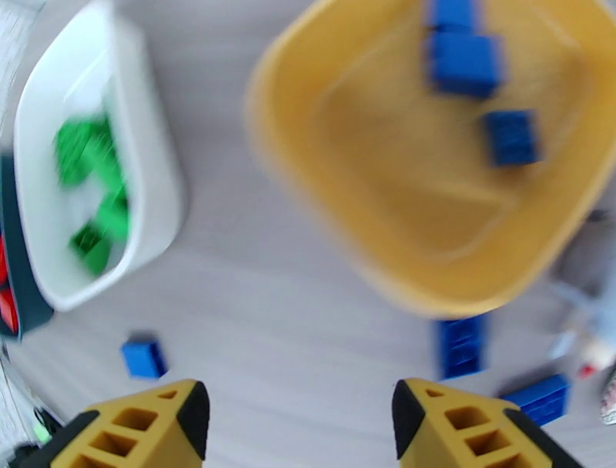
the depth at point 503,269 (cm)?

13.3 cm.

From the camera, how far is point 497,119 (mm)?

150 mm.

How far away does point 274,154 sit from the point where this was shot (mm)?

137 mm.

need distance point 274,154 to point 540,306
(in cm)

19.3 cm.

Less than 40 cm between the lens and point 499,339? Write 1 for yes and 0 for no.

1

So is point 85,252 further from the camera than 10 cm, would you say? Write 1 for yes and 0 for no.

1

